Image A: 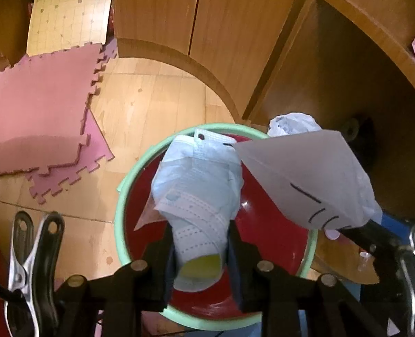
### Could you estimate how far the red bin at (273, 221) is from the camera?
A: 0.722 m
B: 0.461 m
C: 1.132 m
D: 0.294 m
D

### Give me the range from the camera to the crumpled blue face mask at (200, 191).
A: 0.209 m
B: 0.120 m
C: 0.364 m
B

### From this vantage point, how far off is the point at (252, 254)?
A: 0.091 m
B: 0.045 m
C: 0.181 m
A

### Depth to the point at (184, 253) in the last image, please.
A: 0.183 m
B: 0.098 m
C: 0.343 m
B

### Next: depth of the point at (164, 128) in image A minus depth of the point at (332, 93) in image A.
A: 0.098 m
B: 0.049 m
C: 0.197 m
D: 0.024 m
C

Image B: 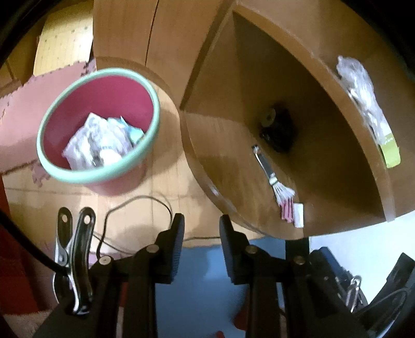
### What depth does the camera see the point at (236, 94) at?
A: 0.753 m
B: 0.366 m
B

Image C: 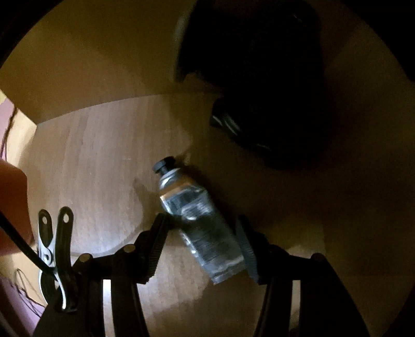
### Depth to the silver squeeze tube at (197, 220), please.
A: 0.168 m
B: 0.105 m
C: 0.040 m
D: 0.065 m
B

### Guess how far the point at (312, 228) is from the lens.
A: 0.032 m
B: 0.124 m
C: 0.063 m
B

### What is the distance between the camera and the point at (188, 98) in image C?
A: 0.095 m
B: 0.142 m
B

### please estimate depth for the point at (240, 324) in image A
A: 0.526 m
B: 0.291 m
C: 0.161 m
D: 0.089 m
C

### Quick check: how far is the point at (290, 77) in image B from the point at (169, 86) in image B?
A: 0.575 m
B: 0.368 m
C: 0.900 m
B

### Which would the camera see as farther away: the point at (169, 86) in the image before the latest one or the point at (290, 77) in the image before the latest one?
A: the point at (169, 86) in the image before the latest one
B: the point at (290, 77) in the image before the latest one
A

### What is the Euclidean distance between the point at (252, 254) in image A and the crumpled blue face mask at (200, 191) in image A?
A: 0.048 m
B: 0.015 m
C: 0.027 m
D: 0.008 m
A

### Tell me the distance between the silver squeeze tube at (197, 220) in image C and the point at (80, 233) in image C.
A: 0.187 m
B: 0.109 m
B

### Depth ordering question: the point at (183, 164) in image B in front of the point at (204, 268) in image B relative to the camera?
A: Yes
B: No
B

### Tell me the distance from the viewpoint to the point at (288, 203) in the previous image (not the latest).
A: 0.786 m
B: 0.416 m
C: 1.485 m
B

